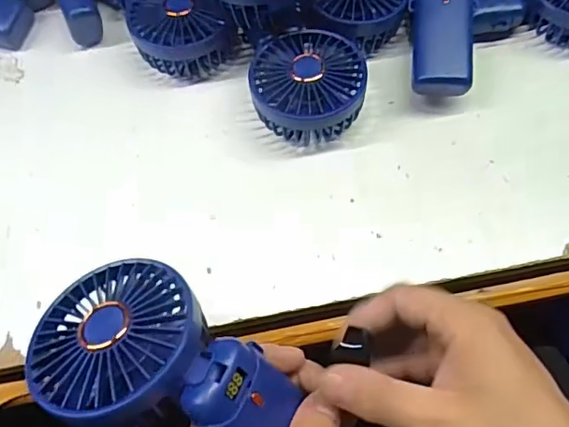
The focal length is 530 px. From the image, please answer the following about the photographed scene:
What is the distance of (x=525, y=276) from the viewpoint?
1.232ft

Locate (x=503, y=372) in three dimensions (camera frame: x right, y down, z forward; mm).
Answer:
(98, 71, 238)

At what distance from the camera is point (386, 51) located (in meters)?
0.457

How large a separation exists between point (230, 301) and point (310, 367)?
0.104m

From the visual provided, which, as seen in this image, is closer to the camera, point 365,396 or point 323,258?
point 365,396

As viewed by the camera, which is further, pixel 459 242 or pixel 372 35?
pixel 372 35

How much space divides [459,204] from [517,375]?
0.585ft

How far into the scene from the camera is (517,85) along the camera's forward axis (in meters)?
0.437

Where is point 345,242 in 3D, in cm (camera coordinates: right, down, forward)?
(4.4, 2.0, 38.4)

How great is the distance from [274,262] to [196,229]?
0.063 m

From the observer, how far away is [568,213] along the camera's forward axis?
1.279 feet

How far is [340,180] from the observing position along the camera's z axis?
405mm

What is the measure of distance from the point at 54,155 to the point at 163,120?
0.089 m

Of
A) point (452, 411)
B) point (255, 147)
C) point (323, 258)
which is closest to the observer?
point (452, 411)

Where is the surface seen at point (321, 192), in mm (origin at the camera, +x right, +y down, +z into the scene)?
(28, -16, 402)

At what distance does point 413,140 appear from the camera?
42.0cm

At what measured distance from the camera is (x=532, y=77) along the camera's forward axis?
44.2 cm

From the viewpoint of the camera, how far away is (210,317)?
363mm

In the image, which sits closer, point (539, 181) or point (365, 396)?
point (365, 396)

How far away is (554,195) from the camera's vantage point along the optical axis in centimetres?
39.5

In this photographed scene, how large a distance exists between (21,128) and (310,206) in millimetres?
245

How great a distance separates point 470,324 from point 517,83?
0.876 ft

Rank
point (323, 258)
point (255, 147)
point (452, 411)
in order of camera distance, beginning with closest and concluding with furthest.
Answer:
point (452, 411)
point (323, 258)
point (255, 147)
